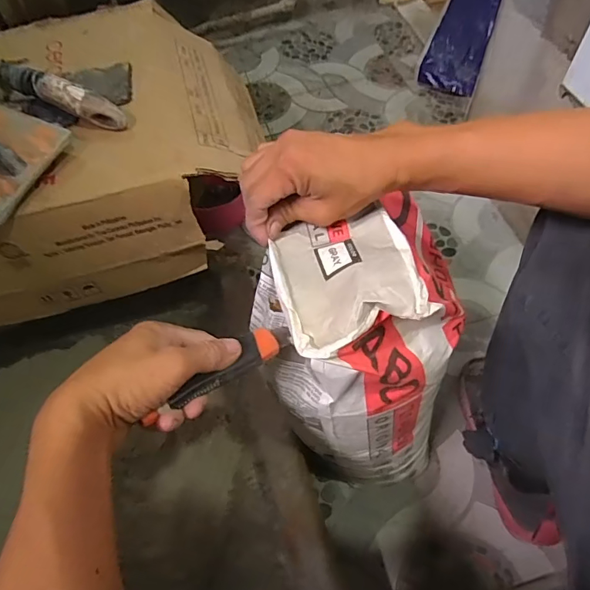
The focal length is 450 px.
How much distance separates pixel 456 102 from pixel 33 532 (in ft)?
3.999

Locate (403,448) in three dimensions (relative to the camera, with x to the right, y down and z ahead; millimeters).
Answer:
(138, 197, 553)

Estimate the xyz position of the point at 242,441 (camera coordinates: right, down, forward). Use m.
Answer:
(-0.079, 0.222, 0.658)

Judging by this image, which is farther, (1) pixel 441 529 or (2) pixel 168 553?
(1) pixel 441 529

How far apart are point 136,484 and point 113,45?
25.07 inches

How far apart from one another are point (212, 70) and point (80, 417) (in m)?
0.636

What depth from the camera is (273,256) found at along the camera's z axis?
388 mm

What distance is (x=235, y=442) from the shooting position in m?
0.655

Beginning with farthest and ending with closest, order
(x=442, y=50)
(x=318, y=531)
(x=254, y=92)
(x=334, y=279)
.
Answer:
1. (x=254, y=92)
2. (x=442, y=50)
3. (x=318, y=531)
4. (x=334, y=279)

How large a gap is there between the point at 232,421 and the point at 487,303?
513mm

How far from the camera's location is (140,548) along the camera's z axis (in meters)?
0.528

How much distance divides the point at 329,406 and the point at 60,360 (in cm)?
53.4

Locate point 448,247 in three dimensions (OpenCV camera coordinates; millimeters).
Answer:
(319, -95, 928)

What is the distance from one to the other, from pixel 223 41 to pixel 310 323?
1.214m

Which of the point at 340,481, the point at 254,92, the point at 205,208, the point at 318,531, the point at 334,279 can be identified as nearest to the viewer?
the point at 334,279

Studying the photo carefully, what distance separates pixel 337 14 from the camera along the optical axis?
1345mm

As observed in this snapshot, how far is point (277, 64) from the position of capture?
4.212 feet

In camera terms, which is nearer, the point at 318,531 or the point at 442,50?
the point at 318,531

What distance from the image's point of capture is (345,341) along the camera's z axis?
1.092ft

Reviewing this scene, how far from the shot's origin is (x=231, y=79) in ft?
2.499

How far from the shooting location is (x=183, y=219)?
1.935 ft

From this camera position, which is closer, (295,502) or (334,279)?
(334,279)

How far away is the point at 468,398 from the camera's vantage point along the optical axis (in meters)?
0.698
